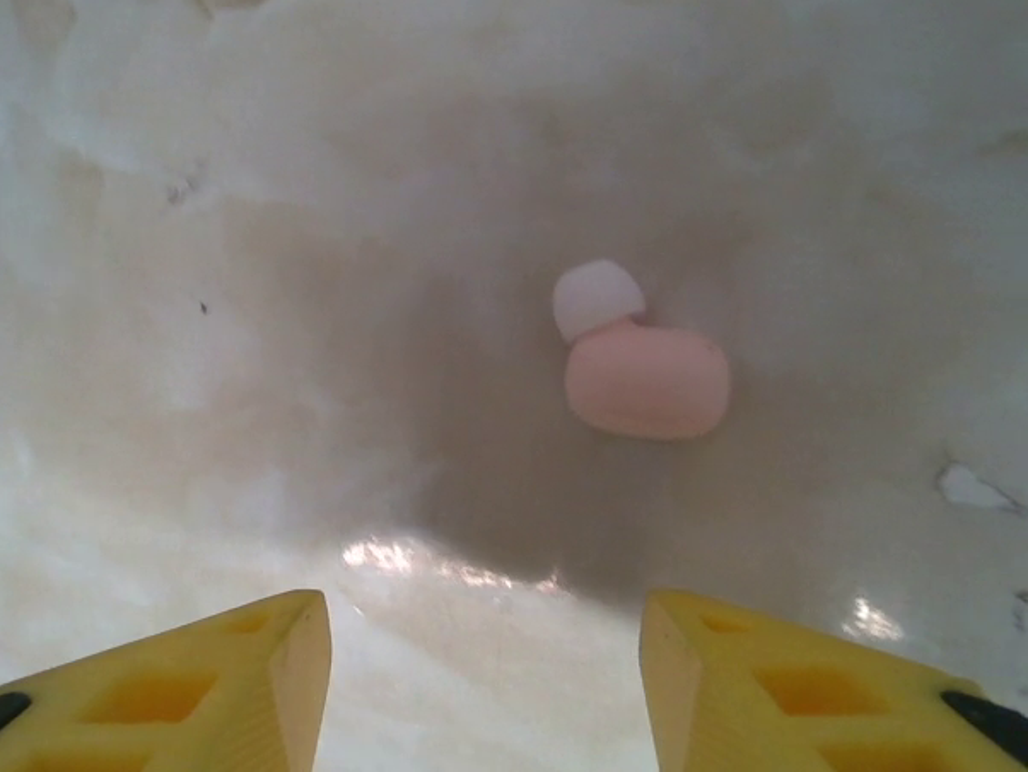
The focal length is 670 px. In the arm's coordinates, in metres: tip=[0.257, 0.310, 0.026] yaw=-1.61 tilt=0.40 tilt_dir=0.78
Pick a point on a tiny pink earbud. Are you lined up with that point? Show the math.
Tiny pink earbud: pixel (639, 380)
Spot straight below the gripper: (515, 569)
Gap right in the picture ≈ 0.018 m
Gap up in the picture ≈ 0.033 m
Picture right, in the arm's axes = (cos(yaw), sin(yaw)) = (cos(-1.61), sin(-1.61)) = (-0.039, -0.999)
Picture up, in the arm's axes = (-sin(yaw), cos(yaw)) = (0.999, -0.039)
Move = gap right × picture right + gap up × picture up = 0.018 × (-0.039, -0.999) + 0.033 × (0.999, -0.039) = (0.032, -0.019) m
Goal = tip + move = (0.257, 0.310) + (0.032, -0.019) = (0.289, 0.291) m
Distance to move = √(0.032² + (-0.019)²) = 0.037 m
Lined up (within 0.02 m)? 0.037 ≥ 0.02, so no
